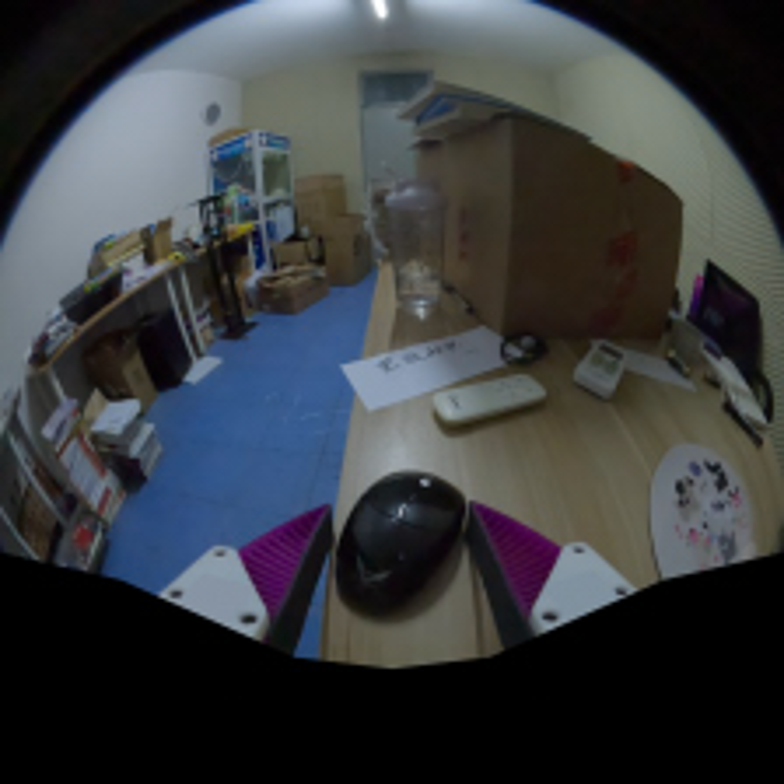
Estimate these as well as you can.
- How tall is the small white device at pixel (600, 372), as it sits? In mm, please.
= 18
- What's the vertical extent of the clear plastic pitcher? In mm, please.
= 195
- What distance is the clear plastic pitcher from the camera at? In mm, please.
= 372
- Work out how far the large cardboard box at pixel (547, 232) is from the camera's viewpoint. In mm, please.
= 310
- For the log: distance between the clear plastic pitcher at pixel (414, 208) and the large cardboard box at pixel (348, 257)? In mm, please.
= 2711
